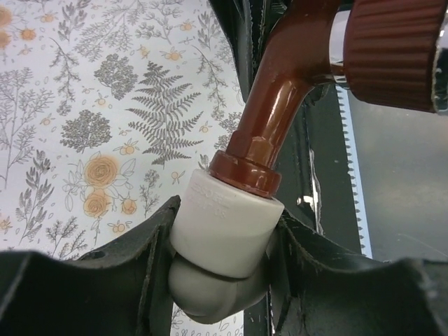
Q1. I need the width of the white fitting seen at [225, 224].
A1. 3.6 centimeters.

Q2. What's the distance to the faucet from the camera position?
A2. 7.9 centimeters.

